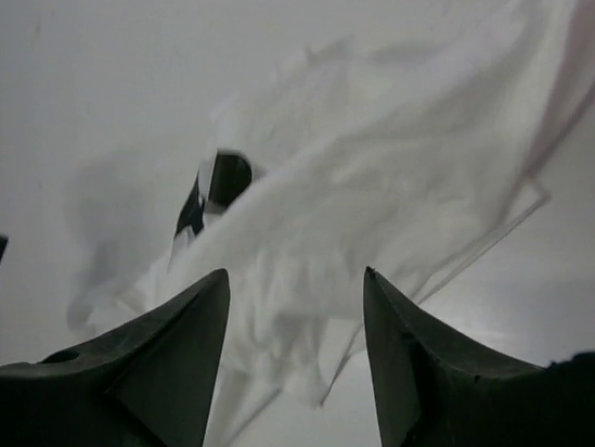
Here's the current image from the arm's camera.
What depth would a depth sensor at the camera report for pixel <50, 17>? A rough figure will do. approximately 53 centimeters
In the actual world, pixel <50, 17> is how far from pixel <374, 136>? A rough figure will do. approximately 49 centimeters
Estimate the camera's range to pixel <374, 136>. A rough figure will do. approximately 25 centimeters
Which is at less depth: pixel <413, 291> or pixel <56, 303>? pixel <413, 291>
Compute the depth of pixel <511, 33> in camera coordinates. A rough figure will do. approximately 22 centimeters
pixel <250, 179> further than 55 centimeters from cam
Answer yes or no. no
